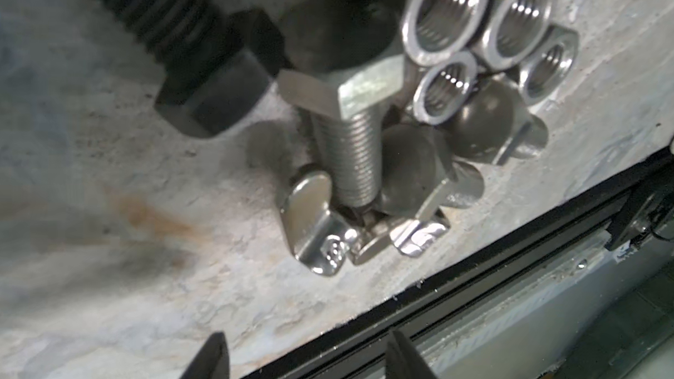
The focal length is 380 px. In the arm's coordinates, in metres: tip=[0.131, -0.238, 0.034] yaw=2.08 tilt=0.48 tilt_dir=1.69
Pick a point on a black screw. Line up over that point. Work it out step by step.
Black screw: pixel (220, 55)
Spot straight below the gripper: (259, 253)
Gap right in the image ~ -0.007 m
Gap up in the image ~ 0.072 m
Image right, in the arm's axes = (cos(yaw), sin(yaw)) = (cos(2.08), sin(2.08)) = (-0.487, 0.873)
Image up, in the arm's axes = (-sin(yaw), cos(yaw)) = (-0.873, -0.487)
Move = gap right * image right + gap up * image up = -0.007 * (-0.487, 0.873) + 0.072 * (-0.873, -0.487) = (-0.059, -0.041) m
New position = tip + move = (0.131, -0.238) + (-0.059, -0.041) = (0.072, -0.279) m
Length of the move = sqrt((-0.059)**2 + (-0.041)**2) = 0.072 m
Already lined up (within 0.02 m)? 0.072 >= 0.02, so no
